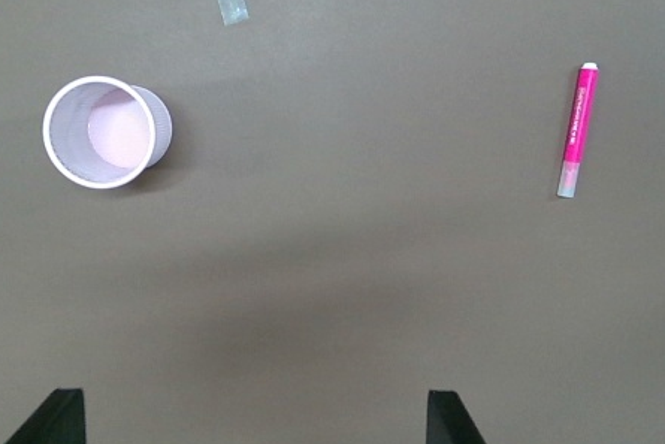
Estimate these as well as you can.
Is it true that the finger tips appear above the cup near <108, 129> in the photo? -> No.
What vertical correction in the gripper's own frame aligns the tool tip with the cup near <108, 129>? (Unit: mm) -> 80 mm up.
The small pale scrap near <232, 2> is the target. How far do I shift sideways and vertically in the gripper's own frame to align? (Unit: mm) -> 49 mm to the left; 199 mm up.
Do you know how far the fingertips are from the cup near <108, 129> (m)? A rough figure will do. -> Approximately 0.43 m.
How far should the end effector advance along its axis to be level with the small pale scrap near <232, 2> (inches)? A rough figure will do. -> Approximately 16 in.
